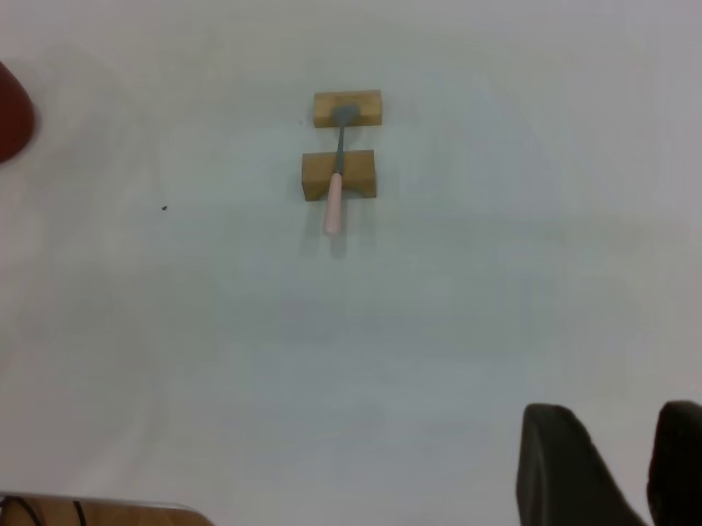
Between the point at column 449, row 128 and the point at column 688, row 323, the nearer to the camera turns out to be the point at column 688, row 323.
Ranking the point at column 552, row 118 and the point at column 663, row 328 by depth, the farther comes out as the point at column 552, row 118.
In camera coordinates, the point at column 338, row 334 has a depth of 50.9 cm.
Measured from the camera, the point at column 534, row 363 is 48.8 cm away.
